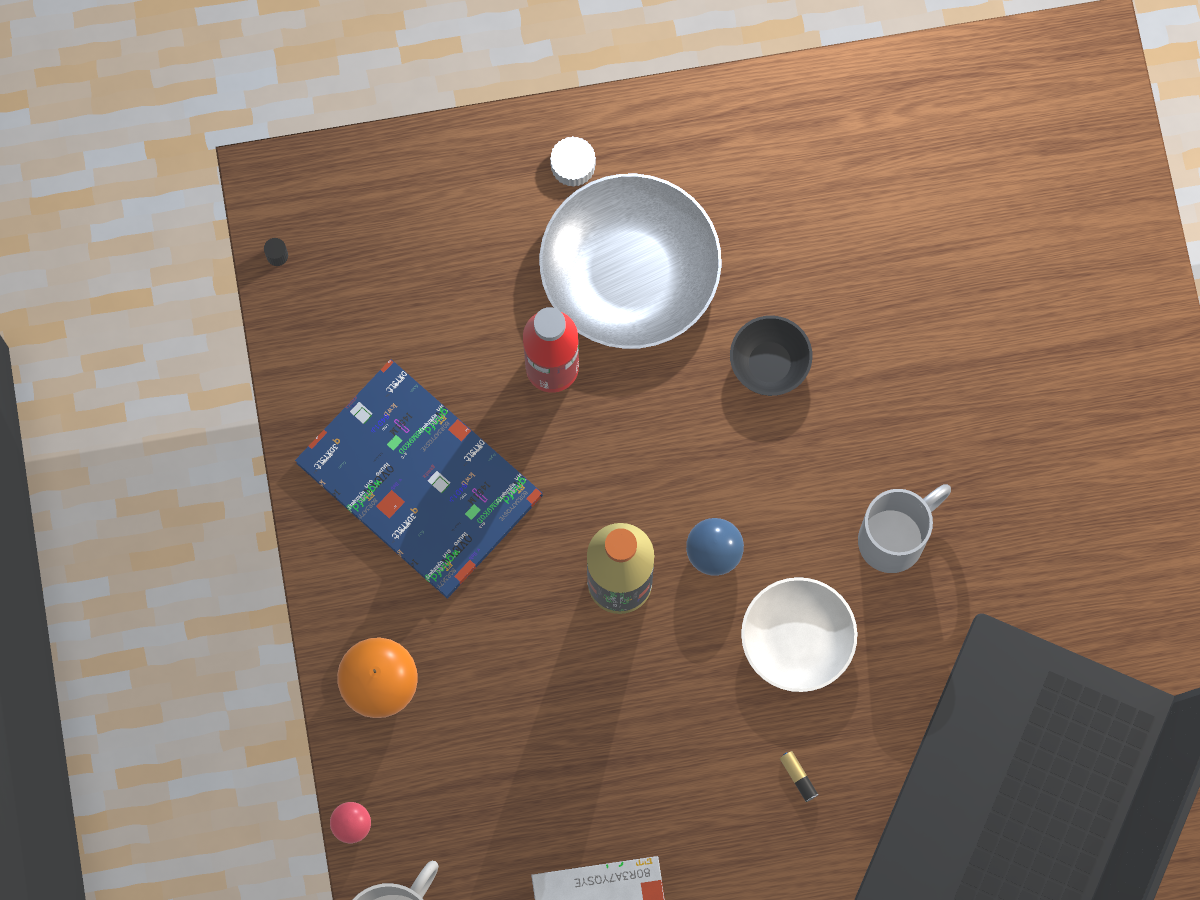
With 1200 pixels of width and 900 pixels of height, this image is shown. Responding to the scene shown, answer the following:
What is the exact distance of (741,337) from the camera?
337.5 cm

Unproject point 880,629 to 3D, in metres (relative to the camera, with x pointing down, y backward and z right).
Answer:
(0.177, -3.332, 0.277)

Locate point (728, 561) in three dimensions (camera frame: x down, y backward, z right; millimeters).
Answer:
(109, -3300, 126)

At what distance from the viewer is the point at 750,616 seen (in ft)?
10.873

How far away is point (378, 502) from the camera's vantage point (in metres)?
3.345

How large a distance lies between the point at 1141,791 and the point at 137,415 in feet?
4.526

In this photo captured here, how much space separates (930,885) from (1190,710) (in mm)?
302

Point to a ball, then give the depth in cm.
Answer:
[714, 546], 329.3 cm

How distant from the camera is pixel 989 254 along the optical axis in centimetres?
341.8

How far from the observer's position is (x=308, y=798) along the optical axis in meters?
3.935

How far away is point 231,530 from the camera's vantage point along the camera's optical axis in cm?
400.6

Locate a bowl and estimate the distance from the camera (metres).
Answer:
(799, 634), 3.327 metres

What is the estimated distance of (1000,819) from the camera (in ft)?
10.750

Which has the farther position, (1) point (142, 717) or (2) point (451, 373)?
(1) point (142, 717)

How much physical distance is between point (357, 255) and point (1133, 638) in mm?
867

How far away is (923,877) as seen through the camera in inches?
128.55

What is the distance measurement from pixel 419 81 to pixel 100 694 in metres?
0.841

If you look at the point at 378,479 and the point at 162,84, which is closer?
the point at 378,479
